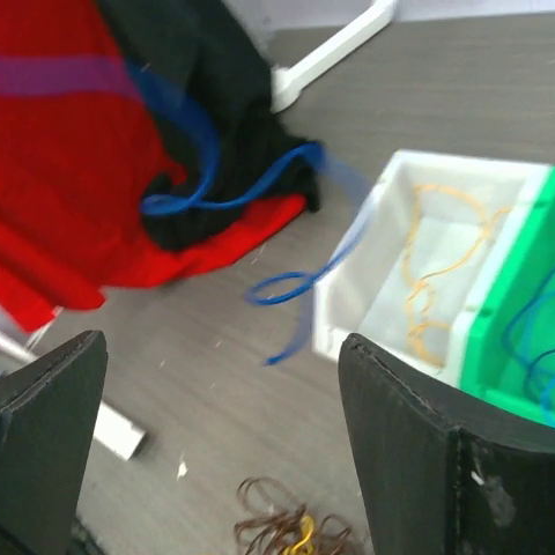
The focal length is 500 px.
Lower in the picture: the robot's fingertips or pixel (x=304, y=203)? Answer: In the picture, the robot's fingertips appear lower than pixel (x=304, y=203).
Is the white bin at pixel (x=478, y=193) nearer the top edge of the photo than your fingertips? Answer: Yes.
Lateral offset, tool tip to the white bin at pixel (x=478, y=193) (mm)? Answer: Just about 203 millimetres to the right.
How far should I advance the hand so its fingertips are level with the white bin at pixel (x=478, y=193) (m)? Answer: 0.227 metres forward.
